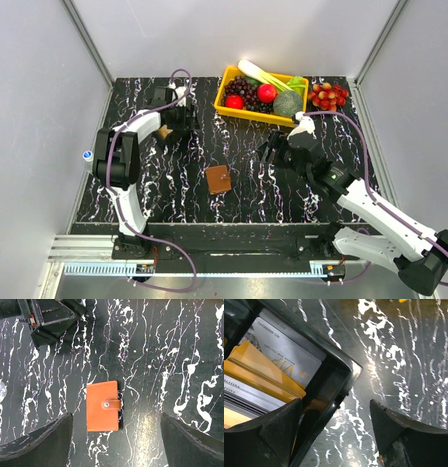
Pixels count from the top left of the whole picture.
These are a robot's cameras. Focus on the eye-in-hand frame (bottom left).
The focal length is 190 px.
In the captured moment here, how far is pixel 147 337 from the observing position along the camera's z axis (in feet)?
1.274

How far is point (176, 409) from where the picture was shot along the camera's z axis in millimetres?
333

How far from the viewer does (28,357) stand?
0.582 m

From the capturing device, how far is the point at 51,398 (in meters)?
0.502

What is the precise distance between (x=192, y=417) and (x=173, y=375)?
0.085 m

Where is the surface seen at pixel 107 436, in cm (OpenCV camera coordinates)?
(-1.0, 11.6, 39.6)

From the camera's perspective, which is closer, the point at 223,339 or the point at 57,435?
the point at 57,435

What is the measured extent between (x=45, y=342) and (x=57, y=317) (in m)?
0.138

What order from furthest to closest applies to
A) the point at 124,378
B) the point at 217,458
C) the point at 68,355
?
the point at 68,355, the point at 124,378, the point at 217,458

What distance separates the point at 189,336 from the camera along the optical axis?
34.5 cm

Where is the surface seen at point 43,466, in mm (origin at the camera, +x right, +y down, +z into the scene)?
(-34, 41, 90)

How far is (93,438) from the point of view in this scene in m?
0.413

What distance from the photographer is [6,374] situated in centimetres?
62.6

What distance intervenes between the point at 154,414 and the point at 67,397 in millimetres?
230

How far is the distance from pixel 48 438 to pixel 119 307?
40.0 centimetres

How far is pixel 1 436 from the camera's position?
58.8cm

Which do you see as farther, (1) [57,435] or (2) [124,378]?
(2) [124,378]
